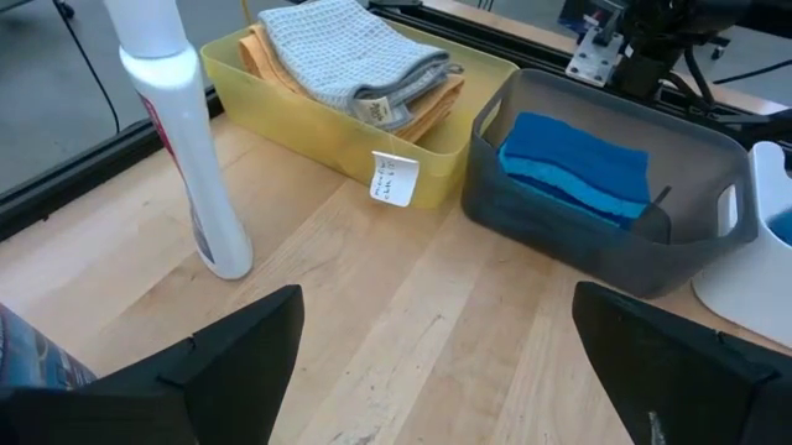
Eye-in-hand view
Operator: If only the white bottle seen at (157, 51) can be moved, which way, left or right, should it go in the camera image to line up with the gripper? Format: JSON
Robot: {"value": "right"}
Operator: Suppose someone pokes the white bottle seen at (157, 51) so it slides right in the picture; does it go toward the centre or away from the centre of the frame? Format: JSON
Robot: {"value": "toward the centre"}
